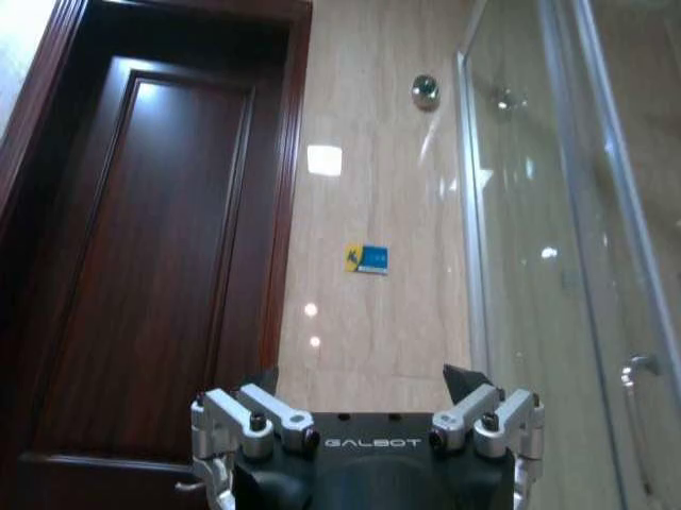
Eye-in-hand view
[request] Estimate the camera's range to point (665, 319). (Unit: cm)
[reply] The distance from the camera to point (665, 319) is 47.4 centimeters.
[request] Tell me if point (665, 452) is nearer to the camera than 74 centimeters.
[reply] Yes
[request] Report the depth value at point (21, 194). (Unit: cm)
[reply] The photo places point (21, 194) at a depth of 94.8 centimeters.
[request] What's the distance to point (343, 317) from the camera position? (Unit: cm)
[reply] Along the camera's viewing axis, point (343, 317) is 91.8 centimeters out.
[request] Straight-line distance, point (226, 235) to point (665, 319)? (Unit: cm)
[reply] The segment joining point (226, 235) and point (665, 319) has a length of 101.2 centimeters.
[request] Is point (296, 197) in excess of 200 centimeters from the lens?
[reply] No
